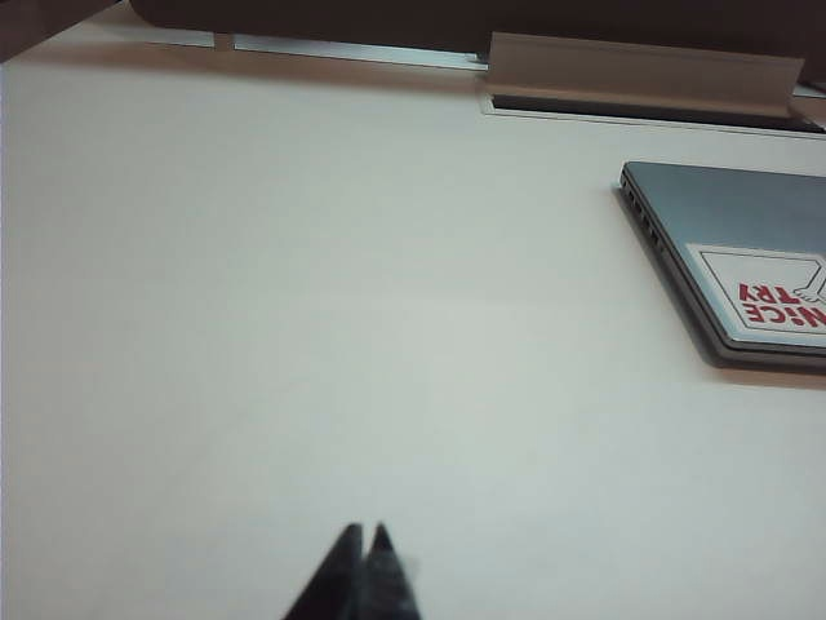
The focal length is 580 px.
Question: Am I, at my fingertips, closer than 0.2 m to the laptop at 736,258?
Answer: no

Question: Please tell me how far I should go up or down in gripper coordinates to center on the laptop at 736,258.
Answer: down 0.073 m

